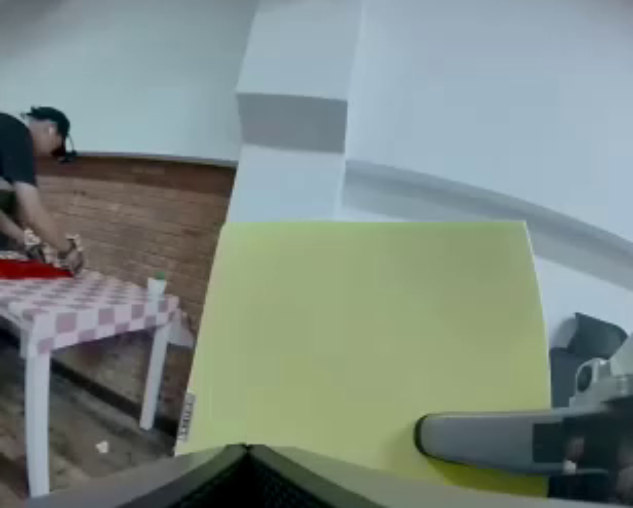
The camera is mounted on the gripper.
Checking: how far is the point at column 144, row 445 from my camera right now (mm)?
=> Its depth is about 1183 mm.
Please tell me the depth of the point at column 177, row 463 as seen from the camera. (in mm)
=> Depth: 77 mm.
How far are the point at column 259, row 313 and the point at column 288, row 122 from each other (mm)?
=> About 1061 mm.
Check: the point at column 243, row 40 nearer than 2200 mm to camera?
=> yes
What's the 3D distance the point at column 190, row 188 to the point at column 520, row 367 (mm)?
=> 1530 mm or so.
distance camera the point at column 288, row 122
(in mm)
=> That's 1130 mm.
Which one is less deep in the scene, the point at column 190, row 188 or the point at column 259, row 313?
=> The point at column 259, row 313 is the nearer one.
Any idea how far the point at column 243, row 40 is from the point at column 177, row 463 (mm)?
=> About 1698 mm, straight-line.
